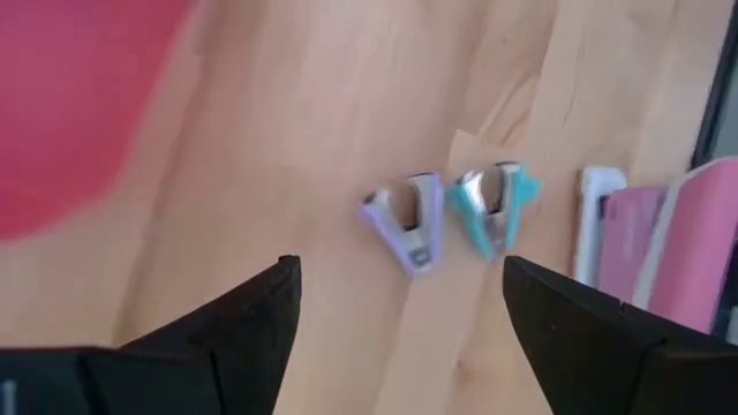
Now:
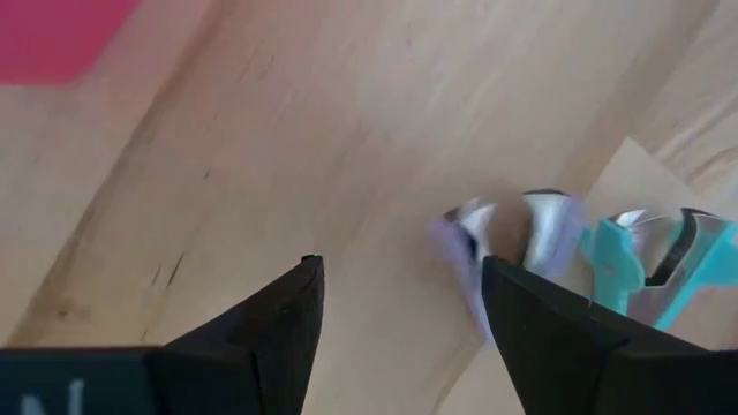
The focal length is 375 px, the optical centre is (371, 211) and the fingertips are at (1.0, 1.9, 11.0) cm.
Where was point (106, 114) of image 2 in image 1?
[134, 205]
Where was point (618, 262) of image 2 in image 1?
[471, 206]
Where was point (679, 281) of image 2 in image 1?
[511, 206]
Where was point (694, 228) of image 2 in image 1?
[505, 174]
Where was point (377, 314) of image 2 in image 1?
[340, 273]
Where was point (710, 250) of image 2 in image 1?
[519, 184]
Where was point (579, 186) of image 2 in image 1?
[437, 165]
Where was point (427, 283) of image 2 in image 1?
[365, 245]
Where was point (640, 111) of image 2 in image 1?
[459, 111]
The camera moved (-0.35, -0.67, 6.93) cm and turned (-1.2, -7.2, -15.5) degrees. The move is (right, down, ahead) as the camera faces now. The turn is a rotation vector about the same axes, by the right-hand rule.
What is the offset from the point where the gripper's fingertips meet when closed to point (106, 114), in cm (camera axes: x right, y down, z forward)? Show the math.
Match in image 1: (134, 205)
Lens distortion: small
With the camera's turn undone = (134, 205) rotated by (1.2, 7.2, 15.5) degrees = (205, 145)
Parallax in x = 205 - 106 = 99 px
Pixels from centre = 205 - 371 = -166 px
Depth = (focal length * move right - pixels from centre * move ahead) / parallax = (375 * (-0.35) - (-166) * 6.93) / 99 = (-131.25 - (-1150.38)) / 99 = 1019.13 / 99 = 10.3 cm
Right of the camera = (x - centre x) * depth / focal length = (106 - 371) * 10.3 / 375 = -7.3 cm
Down from the camera = (y - centre y) * depth / focal length = (114 - 211) * 10.3 / 375 = -2.7 cm
From the fingertips = (right, down, depth) - fingertips = (-7.3, -2.7, 10.3) - (1.0, 1.9, 11.0) = (-8.3, -4.6, -0.7) cm
Would the fingertips close on that exact spot? no
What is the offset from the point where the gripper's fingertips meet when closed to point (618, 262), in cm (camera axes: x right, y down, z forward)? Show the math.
Match in image 1: (471, 206)
Lens distortion: small
With the camera's turn undone = (471, 206) rotated by (1.2, 7.2, 15.5) degrees = (522, 232)
Parallax in x = 522 - 618 = -96 px
Pixels from centre = 522 - 371 = 151 px
Depth = (focal length * move right - pixels from centre * move ahead) / parallax = (375 * (-0.35) - 151 * 6.93) / (-96) = (-131.25 - 1046.43) / (-96) = -1177.68 / (-96) = 12.3 cm
Right of the camera = (x - centre x) * depth / focal length = (618 - 371) * 12.3 / 375 = 8.1 cm
Down from the camera = (y - centre y) * depth / focal length = (262 - 211) * 12.3 / 375 = 1.7 cm
From the fingertips = (right, down, depth) - fingertips = (8.1, 1.7, 12.3) - (1.0, 1.9, 11.0) = (7.1, -0.2, 1.3) cm
Would the fingertips close on that exact spot? no
